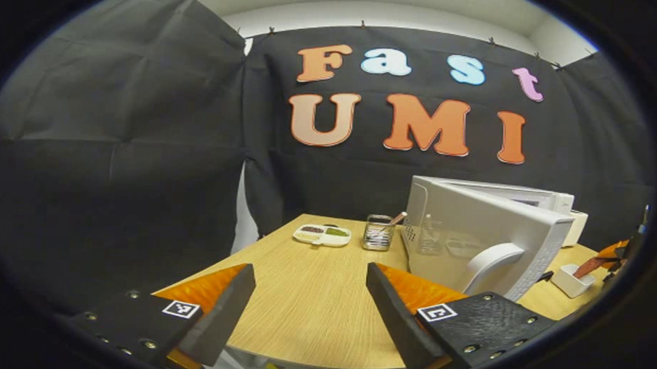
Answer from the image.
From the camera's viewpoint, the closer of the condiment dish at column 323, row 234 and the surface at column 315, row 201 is the condiment dish at column 323, row 234.
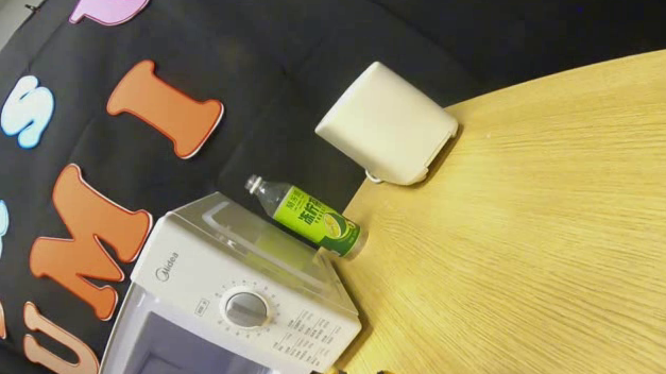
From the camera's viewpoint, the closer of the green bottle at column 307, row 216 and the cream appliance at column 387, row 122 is the cream appliance.
